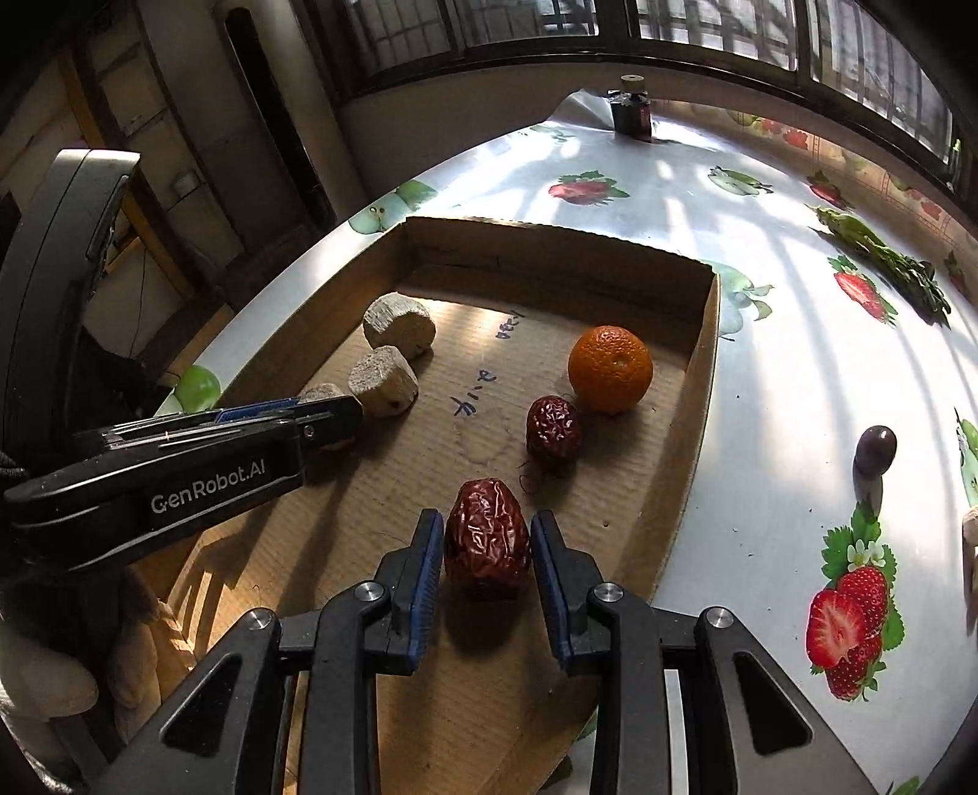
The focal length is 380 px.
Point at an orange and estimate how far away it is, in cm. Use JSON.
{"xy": [609, 366], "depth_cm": 13.5}
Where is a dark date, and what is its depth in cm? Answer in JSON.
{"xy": [487, 536], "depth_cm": 11.0}
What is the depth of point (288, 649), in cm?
6.0
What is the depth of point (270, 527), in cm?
15.5
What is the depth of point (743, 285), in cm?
18.6
